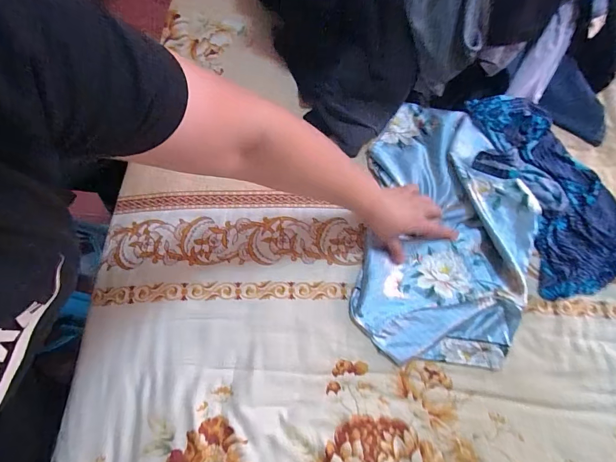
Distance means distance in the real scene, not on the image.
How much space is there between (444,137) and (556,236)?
228 mm

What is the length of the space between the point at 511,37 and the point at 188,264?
0.596 m

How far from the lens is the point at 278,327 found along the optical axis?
496 millimetres

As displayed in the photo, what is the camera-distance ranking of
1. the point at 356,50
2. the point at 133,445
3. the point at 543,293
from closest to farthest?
1. the point at 133,445
2. the point at 543,293
3. the point at 356,50

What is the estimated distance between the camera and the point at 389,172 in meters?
0.576

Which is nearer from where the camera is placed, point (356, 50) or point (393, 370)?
point (393, 370)

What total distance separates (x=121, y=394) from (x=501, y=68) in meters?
0.752

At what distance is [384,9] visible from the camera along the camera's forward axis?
515 millimetres

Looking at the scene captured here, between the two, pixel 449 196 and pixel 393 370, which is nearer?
pixel 393 370

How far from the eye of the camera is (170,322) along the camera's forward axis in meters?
0.486

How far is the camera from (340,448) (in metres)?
0.452

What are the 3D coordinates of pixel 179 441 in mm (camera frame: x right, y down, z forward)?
(-161, 265, 440)

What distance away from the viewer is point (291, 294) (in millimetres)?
508

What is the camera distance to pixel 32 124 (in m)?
0.177

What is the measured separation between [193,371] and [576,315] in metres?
0.545

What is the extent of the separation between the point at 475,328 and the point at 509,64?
1.429 ft

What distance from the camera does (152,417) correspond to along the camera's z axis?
1.470ft

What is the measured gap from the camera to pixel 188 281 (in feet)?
1.655

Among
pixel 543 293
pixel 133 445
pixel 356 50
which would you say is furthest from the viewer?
pixel 356 50

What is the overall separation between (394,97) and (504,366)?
0.441 meters

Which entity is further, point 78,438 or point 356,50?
point 356,50

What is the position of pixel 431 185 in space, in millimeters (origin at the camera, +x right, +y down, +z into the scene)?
(199, -74, 564)

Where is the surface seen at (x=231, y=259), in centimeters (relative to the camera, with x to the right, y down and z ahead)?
(-11.3, 4.3, 51.7)
